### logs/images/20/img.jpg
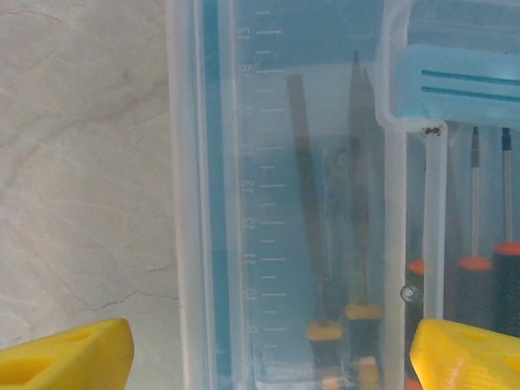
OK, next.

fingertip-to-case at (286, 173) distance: 137 millimeters
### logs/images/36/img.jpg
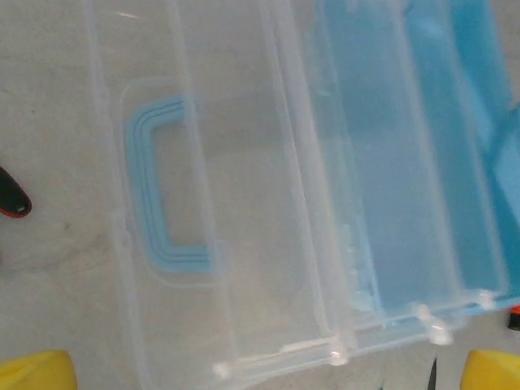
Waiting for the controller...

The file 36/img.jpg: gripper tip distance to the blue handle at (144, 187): 230 millimeters
